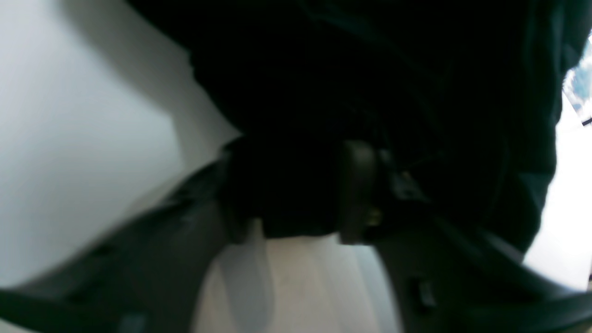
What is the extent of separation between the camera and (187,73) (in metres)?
0.112

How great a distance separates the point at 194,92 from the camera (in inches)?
4.37
